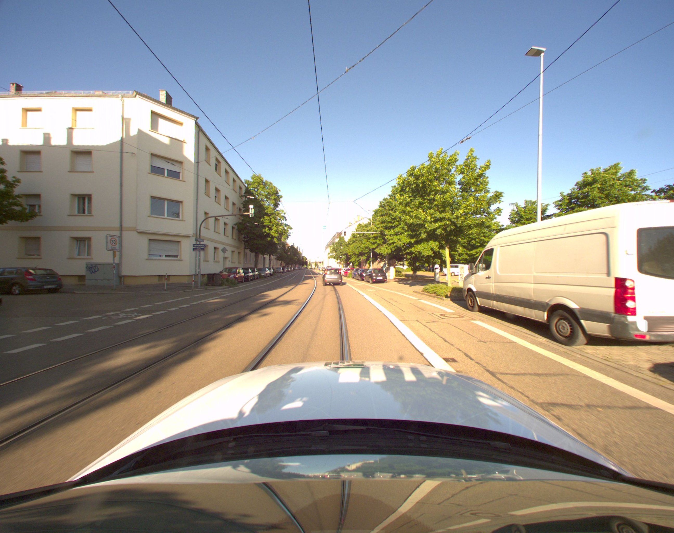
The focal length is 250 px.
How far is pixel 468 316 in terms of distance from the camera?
7752 millimetres

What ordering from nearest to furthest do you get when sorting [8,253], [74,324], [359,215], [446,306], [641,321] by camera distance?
[641,321], [74,324], [446,306], [8,253], [359,215]

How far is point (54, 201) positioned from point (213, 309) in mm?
20111

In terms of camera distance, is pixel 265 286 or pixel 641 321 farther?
pixel 265 286

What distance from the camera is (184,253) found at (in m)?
20.7

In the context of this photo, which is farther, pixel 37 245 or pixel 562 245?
pixel 37 245

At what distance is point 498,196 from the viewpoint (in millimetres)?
11136

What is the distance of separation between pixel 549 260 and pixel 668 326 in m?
1.90

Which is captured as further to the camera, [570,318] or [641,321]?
[570,318]

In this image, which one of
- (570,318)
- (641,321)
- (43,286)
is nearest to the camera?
(641,321)

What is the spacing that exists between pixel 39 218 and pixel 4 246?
3.42 metres

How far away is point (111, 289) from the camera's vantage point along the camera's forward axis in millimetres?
15680

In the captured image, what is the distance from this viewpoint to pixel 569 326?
5.00m

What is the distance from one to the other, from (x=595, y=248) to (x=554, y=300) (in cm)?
128

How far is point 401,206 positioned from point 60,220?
24.4 metres

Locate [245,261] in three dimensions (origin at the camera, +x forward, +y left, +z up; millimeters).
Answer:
(40428, 15471, 559)

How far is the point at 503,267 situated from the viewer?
693 centimetres

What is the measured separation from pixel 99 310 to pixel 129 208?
13795mm

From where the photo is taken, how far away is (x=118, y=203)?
18.5 metres

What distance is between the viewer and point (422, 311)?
833cm

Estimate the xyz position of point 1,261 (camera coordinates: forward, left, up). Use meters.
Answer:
(18.67, 25.22, 0.27)

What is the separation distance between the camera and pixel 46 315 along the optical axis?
7.64 metres

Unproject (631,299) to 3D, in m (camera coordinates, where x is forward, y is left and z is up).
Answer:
(3.93, -4.51, -0.52)
